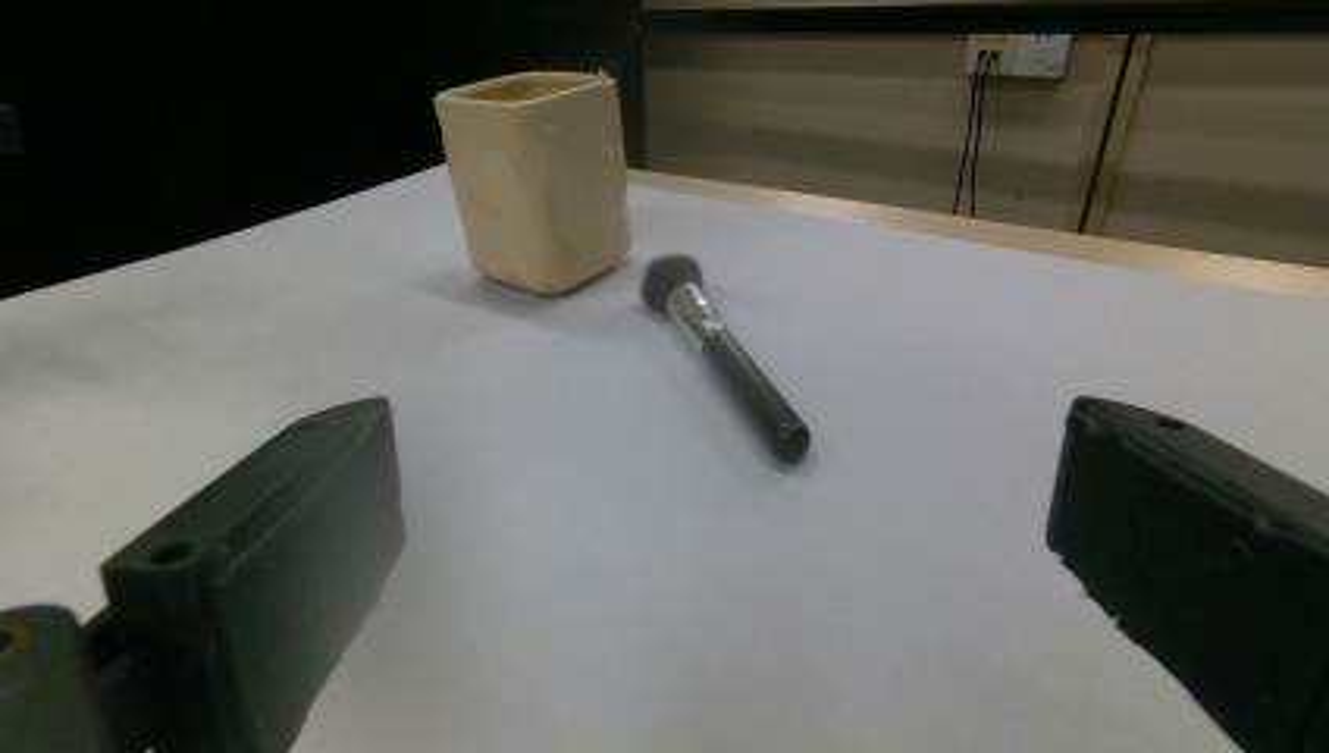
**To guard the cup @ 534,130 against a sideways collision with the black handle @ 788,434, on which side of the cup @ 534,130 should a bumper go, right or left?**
Right

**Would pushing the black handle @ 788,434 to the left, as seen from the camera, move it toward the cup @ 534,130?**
Yes

